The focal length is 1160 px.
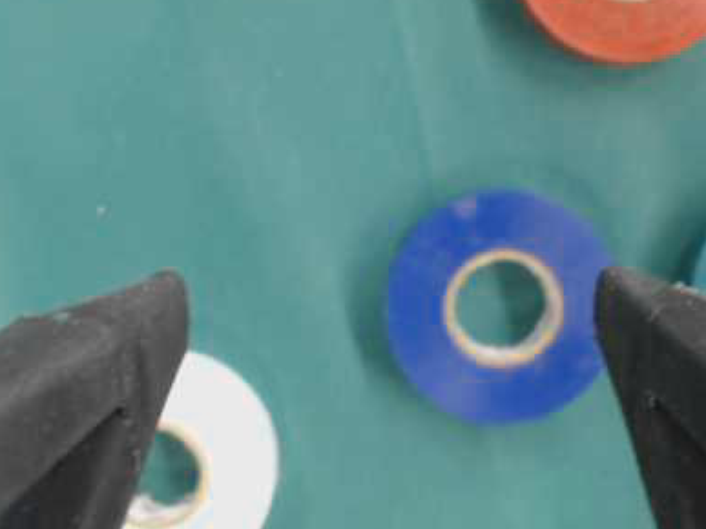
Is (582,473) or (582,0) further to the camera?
(582,473)

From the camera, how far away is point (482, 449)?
1.273 feet

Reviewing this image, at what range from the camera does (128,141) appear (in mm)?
381

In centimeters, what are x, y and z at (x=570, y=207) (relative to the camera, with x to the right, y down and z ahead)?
(7.1, -1.9, 38.0)

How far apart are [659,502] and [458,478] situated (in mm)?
254

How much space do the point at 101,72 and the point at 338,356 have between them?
0.122m

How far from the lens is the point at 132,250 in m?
0.384

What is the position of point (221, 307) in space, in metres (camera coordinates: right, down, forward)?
(-0.044, 0.014, 0.386)

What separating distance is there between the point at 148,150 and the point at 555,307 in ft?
0.464

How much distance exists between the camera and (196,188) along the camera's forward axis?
382mm

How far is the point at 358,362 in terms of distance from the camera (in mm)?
386

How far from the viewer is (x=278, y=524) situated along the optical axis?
39.2 centimetres

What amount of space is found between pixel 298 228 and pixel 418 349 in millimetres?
57

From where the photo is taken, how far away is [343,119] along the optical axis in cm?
37.9

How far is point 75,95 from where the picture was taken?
14.98 inches

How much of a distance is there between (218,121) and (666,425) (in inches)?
10.36

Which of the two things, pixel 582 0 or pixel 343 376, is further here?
pixel 343 376

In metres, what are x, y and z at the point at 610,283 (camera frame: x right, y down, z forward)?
(0.034, 0.003, 0.155)

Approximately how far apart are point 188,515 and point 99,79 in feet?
0.474

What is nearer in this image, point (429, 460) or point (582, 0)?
point (582, 0)

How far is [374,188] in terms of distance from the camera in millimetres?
381
